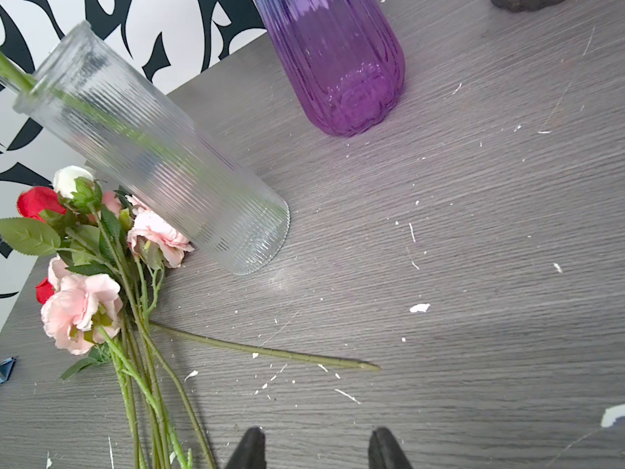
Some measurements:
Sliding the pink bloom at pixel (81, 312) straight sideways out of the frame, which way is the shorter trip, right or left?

Left.

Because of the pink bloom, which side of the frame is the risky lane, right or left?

Left.

